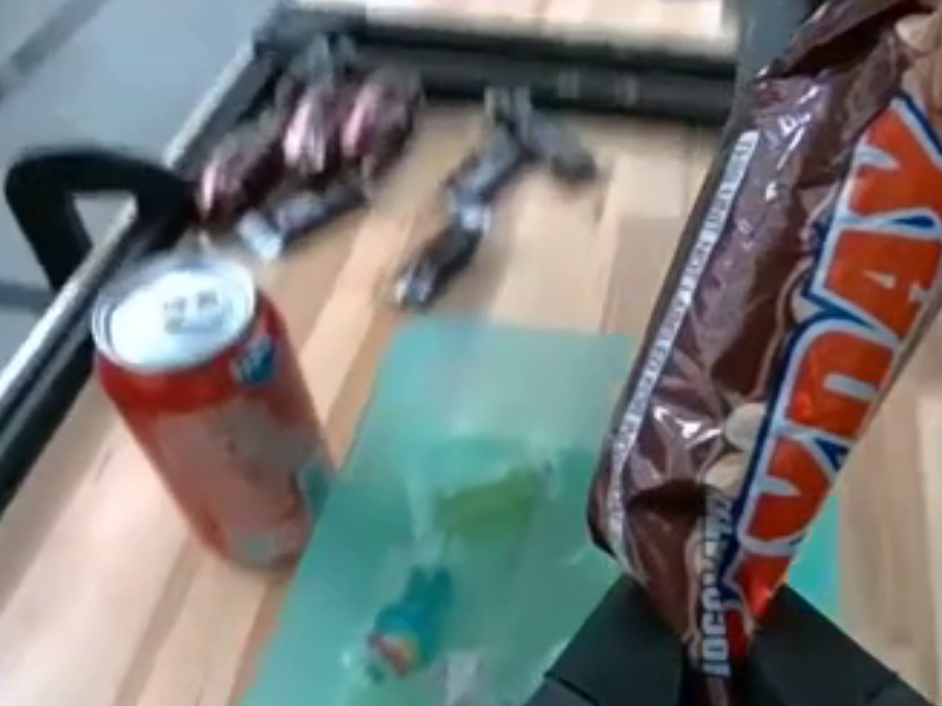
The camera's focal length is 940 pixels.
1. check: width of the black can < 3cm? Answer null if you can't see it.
null
